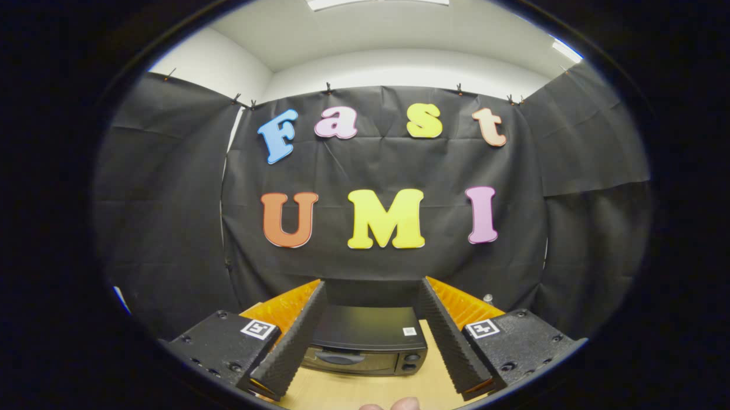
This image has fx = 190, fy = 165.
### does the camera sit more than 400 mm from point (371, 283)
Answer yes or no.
yes

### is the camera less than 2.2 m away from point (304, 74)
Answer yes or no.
yes

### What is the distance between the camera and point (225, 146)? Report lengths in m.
It's about 0.821 m away.

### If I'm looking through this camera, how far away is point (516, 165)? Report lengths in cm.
73.2 cm.

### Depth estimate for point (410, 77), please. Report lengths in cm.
Point (410, 77) sits about 92.1 cm away.

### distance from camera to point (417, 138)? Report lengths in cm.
84.6 cm or so.

